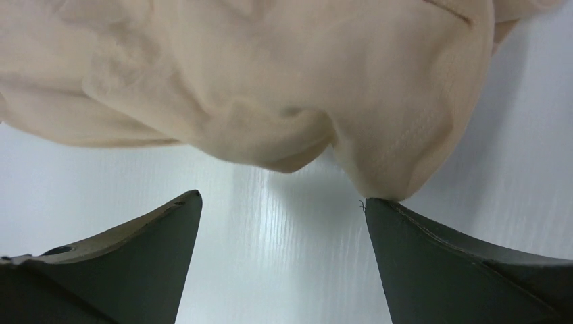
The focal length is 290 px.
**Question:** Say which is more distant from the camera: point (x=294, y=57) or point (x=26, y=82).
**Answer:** Point (x=26, y=82).

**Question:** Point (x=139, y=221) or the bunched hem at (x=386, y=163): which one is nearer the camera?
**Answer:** Point (x=139, y=221).

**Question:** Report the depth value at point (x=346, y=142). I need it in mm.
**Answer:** Roughly 146 millimetres.

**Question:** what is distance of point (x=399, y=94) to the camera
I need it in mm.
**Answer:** Roughly 136 millimetres.

